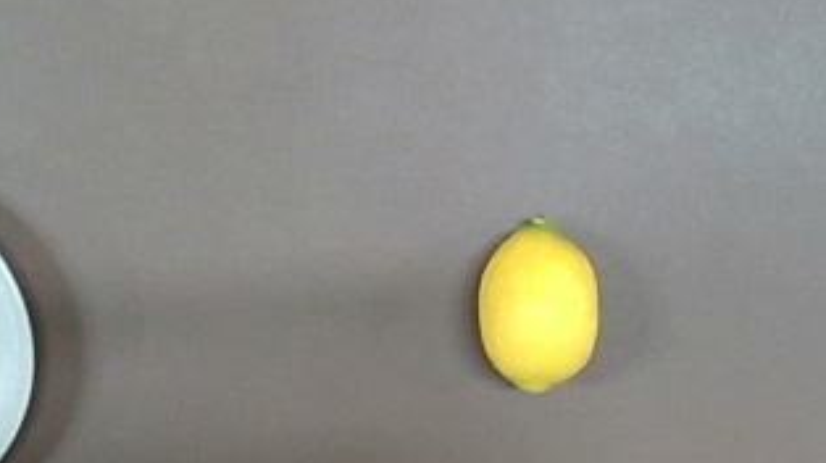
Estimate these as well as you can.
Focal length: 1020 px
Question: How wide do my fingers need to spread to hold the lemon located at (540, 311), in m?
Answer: 0.073 metres

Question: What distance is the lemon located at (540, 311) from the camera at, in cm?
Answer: 52.0 centimetres

